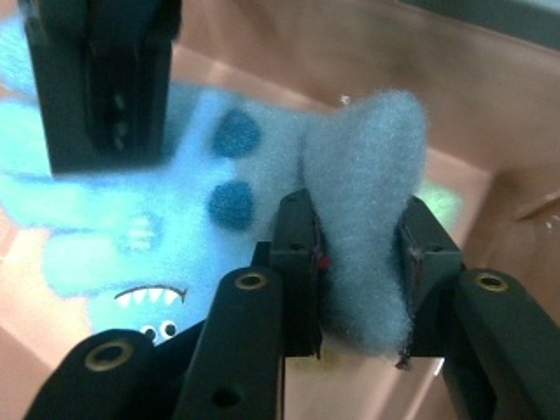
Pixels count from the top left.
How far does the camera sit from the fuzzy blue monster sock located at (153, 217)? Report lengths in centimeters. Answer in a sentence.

The fuzzy blue monster sock located at (153, 217) is at a depth of 10.4 centimeters.

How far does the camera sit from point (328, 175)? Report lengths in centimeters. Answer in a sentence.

Point (328, 175) is at a depth of 9.4 centimeters.

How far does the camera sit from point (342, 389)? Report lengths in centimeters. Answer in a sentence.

Point (342, 389) is at a depth of 14.8 centimeters.

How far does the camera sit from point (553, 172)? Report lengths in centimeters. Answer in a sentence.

Point (553, 172) is at a depth of 11.1 centimeters.

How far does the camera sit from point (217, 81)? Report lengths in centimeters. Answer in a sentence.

Point (217, 81) is at a depth of 19.6 centimeters.

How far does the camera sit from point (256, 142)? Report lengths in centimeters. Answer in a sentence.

Point (256, 142) is at a depth of 10.6 centimeters.

